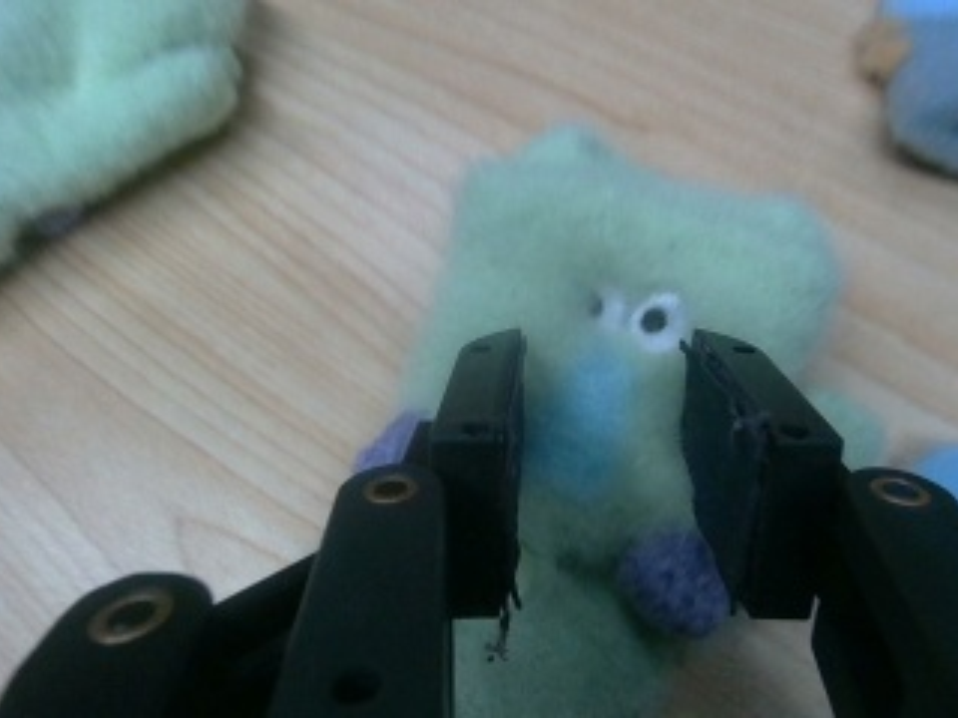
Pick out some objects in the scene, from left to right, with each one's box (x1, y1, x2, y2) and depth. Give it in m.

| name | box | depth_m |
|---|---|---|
| green plush toy | [359, 129, 838, 718] | 0.112 |
| blue fabric glove | [617, 533, 730, 637] | 0.097 |

